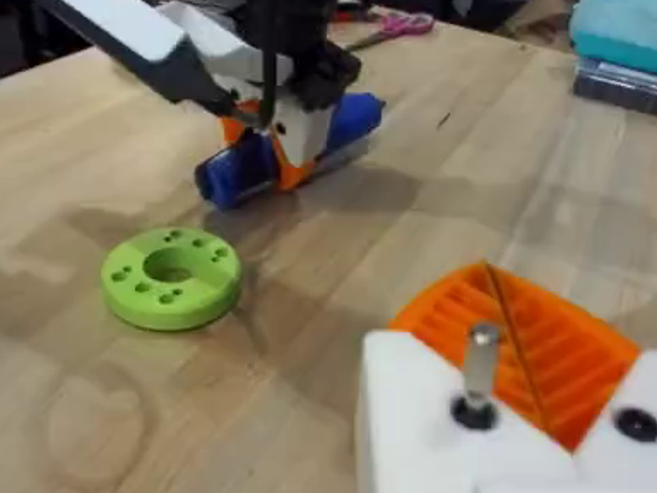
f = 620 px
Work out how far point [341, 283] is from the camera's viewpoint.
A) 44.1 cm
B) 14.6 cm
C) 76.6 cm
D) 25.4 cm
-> A) 44.1 cm
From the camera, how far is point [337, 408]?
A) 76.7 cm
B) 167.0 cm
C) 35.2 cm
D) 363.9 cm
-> C) 35.2 cm
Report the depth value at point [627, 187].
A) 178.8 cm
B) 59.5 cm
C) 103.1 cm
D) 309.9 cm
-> B) 59.5 cm
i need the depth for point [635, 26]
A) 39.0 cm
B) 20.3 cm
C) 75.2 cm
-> C) 75.2 cm
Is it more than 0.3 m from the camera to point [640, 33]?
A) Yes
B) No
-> A) Yes
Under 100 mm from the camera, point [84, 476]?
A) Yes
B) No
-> B) No
